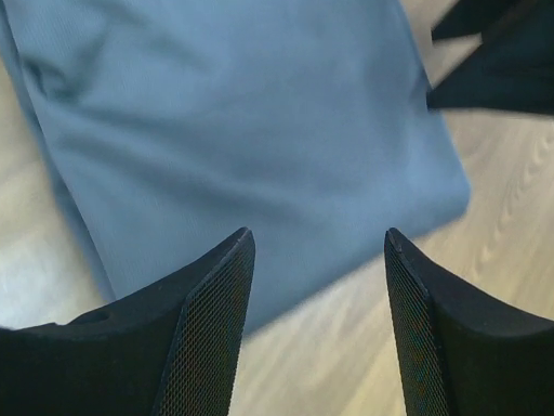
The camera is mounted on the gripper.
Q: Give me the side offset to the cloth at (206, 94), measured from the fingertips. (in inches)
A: 2.5 inches to the left
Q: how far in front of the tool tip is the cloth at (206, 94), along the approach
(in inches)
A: 3.9 inches
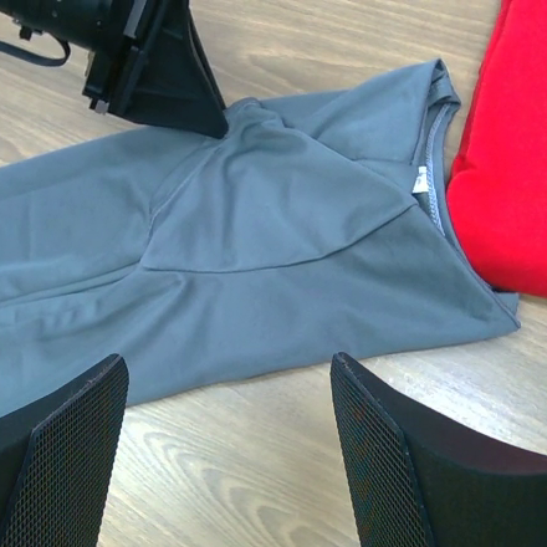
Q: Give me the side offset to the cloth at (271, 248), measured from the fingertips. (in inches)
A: 0.9 inches to the right
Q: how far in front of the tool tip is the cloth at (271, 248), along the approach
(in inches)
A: 5.9 inches
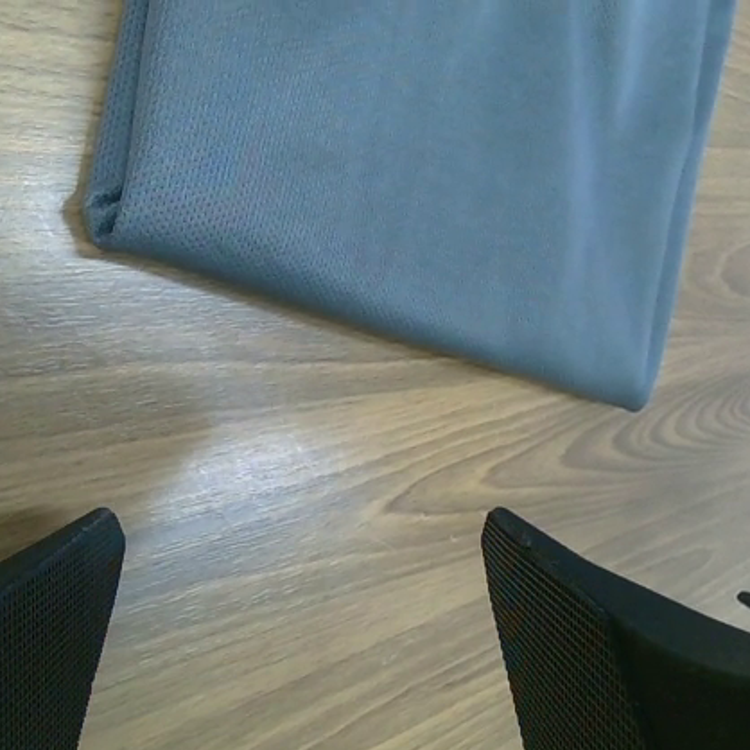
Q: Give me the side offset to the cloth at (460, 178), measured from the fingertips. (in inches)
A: 1.7 inches to the right
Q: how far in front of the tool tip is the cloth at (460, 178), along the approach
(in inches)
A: 4.0 inches
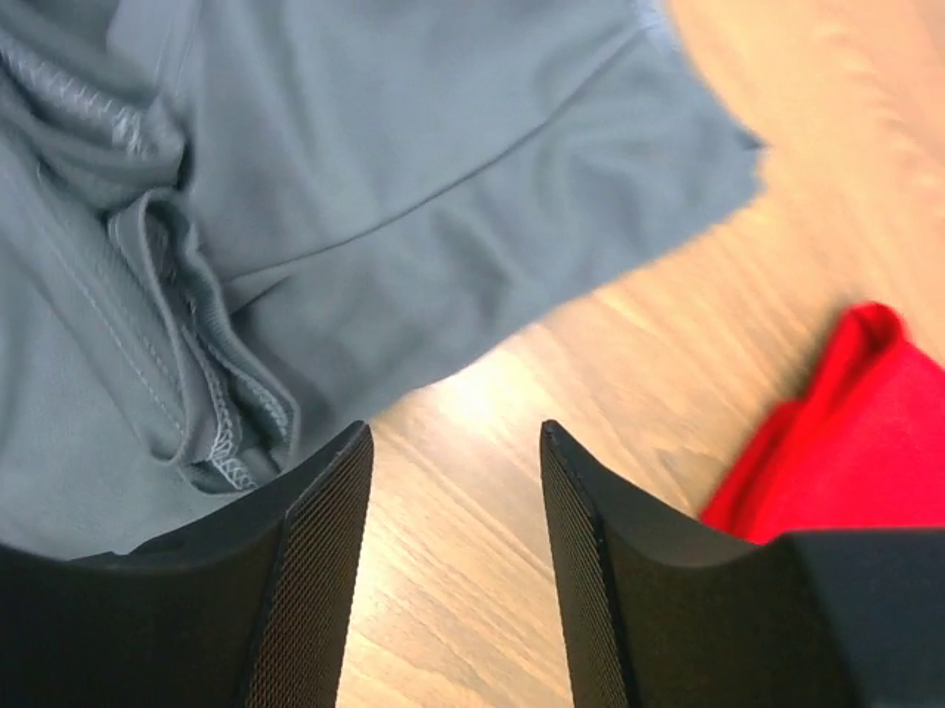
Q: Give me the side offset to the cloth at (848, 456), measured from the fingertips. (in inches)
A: 6.7 inches to the right
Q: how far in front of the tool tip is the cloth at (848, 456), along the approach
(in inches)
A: 1.9 inches
